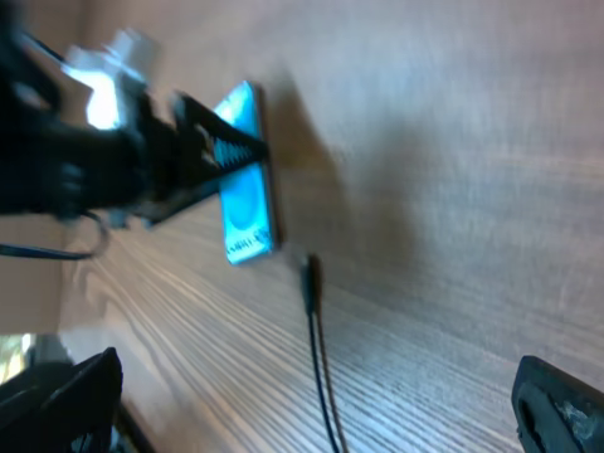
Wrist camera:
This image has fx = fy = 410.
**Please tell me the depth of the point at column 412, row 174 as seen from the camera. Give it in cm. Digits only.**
22.4

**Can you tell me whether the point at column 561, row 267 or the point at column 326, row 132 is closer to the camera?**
point at column 561, row 267

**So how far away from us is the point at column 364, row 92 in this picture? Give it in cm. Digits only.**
25.4

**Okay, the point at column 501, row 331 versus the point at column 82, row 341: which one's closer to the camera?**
point at column 501, row 331

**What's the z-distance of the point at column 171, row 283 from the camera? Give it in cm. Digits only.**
46.1

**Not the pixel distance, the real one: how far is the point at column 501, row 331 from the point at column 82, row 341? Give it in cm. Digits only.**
76.0

